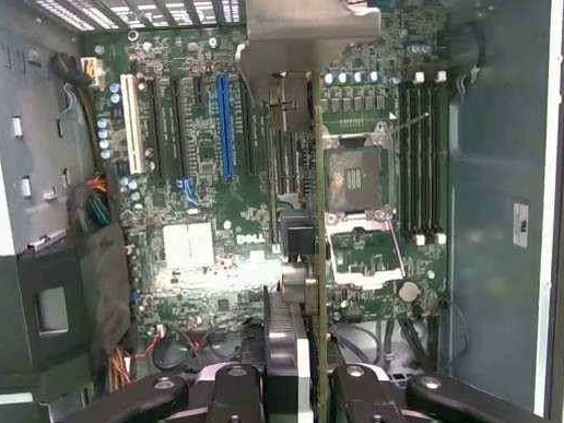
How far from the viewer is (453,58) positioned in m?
0.38

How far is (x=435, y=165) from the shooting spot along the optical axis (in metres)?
0.41

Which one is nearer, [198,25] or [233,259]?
[198,25]

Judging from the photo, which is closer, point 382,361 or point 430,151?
point 430,151

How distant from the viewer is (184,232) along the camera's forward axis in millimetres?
395

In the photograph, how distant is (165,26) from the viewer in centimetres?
36.5

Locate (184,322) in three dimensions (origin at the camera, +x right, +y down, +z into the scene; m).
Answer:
(-0.095, 0.108, 0.416)

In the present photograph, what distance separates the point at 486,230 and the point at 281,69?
293 mm

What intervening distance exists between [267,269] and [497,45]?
265mm

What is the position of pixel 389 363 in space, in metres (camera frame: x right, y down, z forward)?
(0.112, 0.159, 0.454)

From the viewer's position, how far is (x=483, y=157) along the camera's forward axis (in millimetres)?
349

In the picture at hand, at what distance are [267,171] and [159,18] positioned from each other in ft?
0.52

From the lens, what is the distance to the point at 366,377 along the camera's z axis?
4.13 inches

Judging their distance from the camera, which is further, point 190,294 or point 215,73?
point 190,294

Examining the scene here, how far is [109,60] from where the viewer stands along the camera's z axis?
0.37 meters

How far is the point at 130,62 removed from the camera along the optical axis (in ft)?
1.22

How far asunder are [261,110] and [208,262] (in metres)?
0.15
